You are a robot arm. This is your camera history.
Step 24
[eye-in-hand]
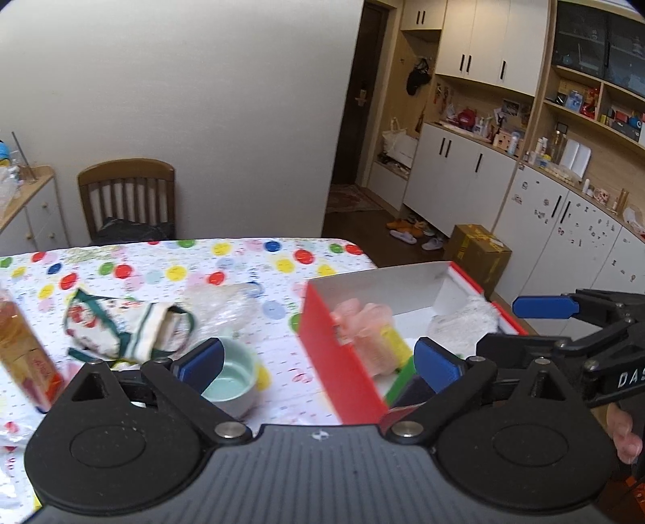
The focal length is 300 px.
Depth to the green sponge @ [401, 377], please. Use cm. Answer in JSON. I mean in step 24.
{"result_cm": 32.4}

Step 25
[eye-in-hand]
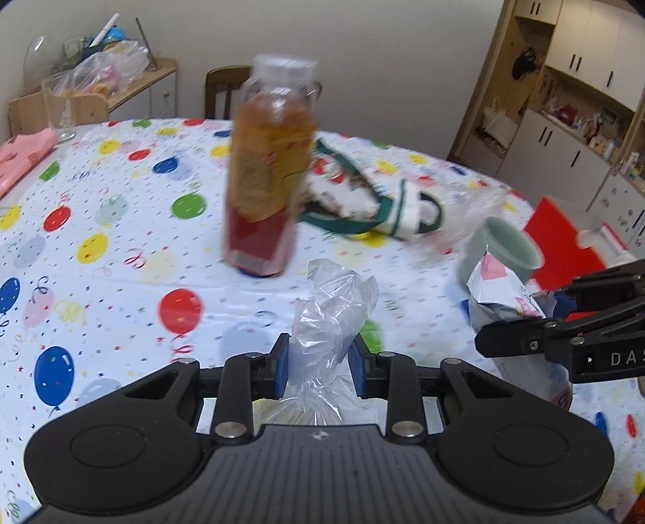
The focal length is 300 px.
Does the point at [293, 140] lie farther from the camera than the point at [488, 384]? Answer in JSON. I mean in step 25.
{"result": true}

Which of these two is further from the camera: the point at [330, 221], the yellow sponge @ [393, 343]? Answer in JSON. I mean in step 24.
{"result": "point at [330, 221]"}

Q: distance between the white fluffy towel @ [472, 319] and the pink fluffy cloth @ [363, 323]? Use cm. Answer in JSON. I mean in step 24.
{"result_cm": 17.0}

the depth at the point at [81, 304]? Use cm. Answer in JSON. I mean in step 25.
{"result_cm": 20.7}

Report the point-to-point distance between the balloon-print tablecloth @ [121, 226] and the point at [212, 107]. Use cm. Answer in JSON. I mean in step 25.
{"result_cm": 95.9}

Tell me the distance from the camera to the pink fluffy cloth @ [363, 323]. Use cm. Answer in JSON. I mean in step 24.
{"result_cm": 37.1}

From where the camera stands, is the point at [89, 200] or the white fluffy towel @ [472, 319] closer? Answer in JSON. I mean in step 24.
{"result": "white fluffy towel @ [472, 319]"}

